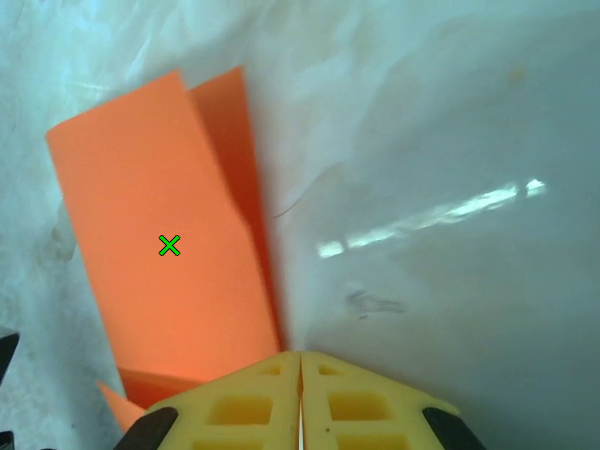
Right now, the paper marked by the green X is 62mm from the gripper tips.
